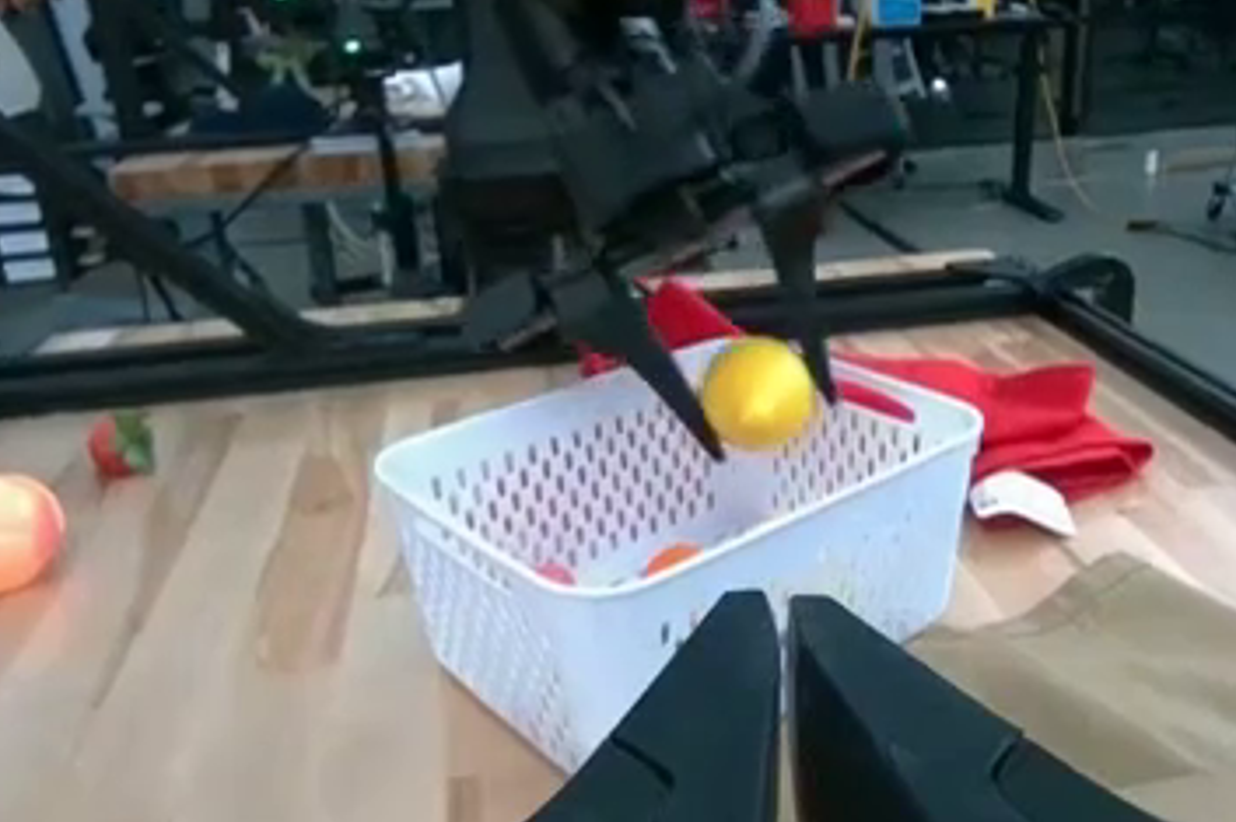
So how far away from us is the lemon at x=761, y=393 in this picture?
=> It's about 42.0 cm away.
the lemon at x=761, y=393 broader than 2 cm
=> yep
